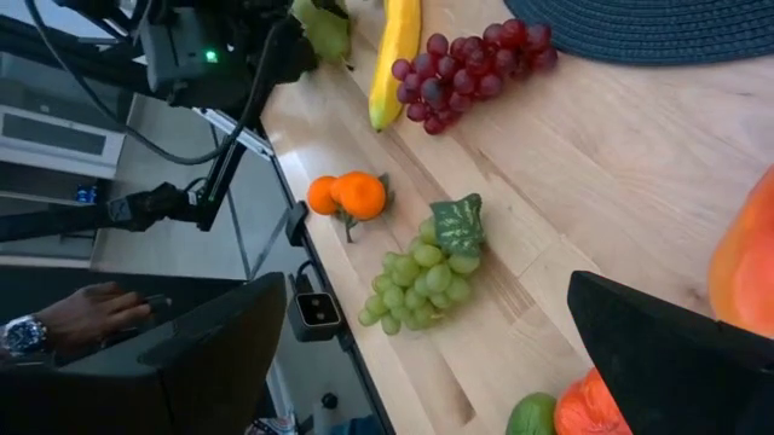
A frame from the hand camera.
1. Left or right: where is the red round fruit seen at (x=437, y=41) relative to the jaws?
Looks like right.
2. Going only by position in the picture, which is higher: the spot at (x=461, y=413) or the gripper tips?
In the picture, the gripper tips appear higher than the spot at (x=461, y=413).
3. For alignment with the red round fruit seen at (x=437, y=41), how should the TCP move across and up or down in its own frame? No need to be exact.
The gripper should go 1 inch to the right and 3 inches up.
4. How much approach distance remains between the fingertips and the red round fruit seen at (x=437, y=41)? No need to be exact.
About 10 inches along the axis.
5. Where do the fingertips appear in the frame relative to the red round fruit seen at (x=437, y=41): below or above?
In the frame, the fingertips are below the red round fruit seen at (x=437, y=41).
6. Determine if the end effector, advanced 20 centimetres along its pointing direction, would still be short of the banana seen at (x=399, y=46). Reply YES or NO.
YES
